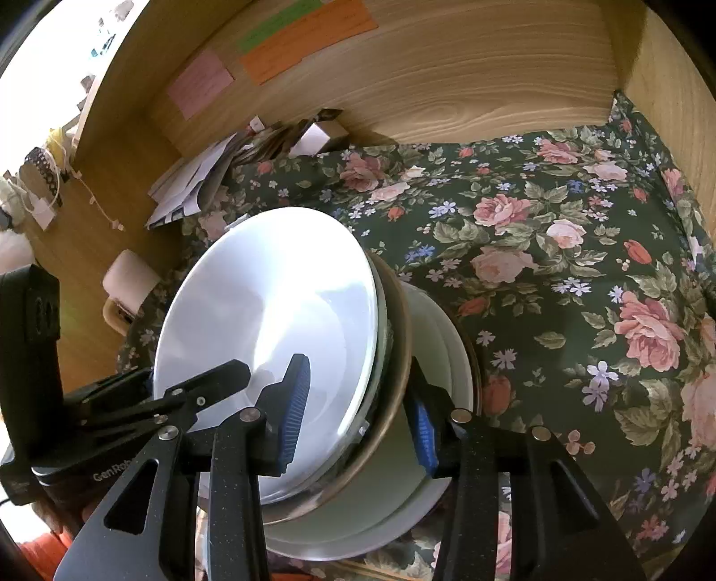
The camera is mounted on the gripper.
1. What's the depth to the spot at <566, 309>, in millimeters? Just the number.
136
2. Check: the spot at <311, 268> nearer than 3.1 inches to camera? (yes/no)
No.
